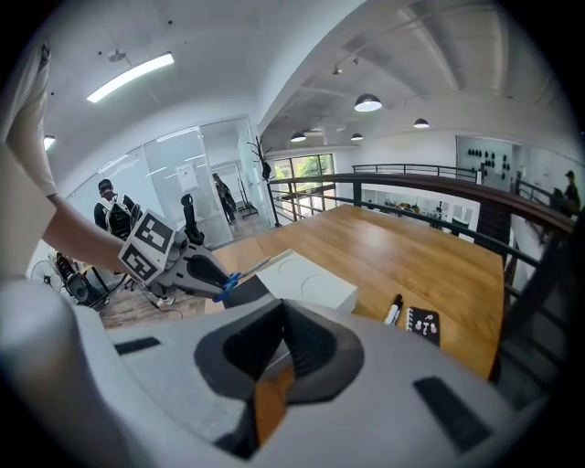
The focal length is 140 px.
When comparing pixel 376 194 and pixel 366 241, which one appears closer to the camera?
pixel 366 241

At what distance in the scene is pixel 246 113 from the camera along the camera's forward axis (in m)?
2.021

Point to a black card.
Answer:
[422,324]

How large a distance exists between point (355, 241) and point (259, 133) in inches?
117.57

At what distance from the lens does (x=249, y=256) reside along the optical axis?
62.7 cm

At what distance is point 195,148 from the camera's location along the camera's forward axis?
1.939 metres

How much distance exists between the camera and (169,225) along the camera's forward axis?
7.47 inches

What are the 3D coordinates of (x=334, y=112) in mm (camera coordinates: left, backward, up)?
(-1756, -4025, 4492)

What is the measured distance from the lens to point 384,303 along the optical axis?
28.3 cm

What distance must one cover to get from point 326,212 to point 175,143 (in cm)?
277.0

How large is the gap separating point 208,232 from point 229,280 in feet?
8.773

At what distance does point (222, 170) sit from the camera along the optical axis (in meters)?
3.924

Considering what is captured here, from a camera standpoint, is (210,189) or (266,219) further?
(266,219)

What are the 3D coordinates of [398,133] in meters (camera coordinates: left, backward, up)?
(-4.508, -3.915, 4.009)

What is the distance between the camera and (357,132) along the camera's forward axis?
16.990ft

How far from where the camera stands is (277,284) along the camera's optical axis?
34.0cm

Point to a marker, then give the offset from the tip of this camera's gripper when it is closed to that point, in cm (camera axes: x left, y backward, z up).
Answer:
[395, 311], offset (-25.7, -13.8, -12.7)

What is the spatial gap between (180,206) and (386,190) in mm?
7387
